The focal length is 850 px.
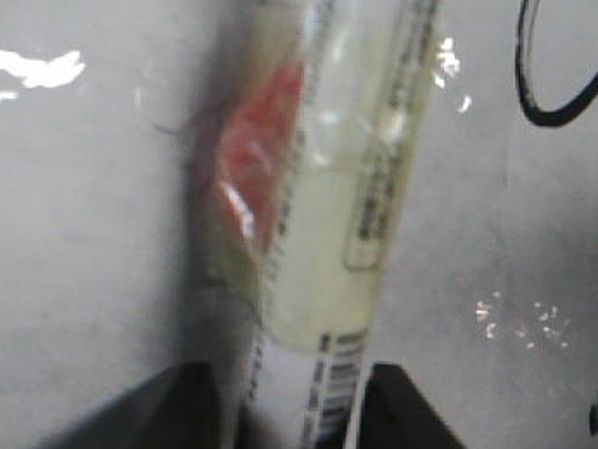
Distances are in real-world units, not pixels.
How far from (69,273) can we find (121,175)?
15 mm

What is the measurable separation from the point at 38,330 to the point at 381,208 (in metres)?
0.049

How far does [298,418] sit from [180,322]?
0.084ft

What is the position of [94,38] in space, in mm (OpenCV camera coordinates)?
(-27, -24, 109)

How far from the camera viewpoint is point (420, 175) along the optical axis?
150 millimetres

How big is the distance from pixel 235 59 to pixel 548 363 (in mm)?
106

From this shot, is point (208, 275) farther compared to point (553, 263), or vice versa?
point (553, 263)

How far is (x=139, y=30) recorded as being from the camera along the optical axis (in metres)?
0.113

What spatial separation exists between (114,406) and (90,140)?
4.0 centimetres

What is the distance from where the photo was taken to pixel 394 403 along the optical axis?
0.103 m

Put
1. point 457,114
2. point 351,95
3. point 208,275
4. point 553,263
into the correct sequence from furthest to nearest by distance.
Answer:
point 553,263 → point 457,114 → point 208,275 → point 351,95

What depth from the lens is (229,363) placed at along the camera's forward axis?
0.448ft

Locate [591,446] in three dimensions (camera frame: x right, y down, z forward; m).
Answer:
(0.069, 0.052, 0.206)

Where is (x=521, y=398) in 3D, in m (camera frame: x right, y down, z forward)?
(0.047, 0.037, 0.185)

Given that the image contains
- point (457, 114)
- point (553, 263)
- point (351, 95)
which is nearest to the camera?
point (351, 95)

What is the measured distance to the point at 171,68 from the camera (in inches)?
4.60

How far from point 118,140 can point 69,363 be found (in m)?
0.032

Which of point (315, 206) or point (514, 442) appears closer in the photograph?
point (315, 206)

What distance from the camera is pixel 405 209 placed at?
0.150 metres

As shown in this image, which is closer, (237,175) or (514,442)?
(237,175)

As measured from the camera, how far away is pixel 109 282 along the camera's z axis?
4.73 inches

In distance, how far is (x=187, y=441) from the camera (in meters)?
0.094

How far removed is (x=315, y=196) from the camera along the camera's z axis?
105 millimetres
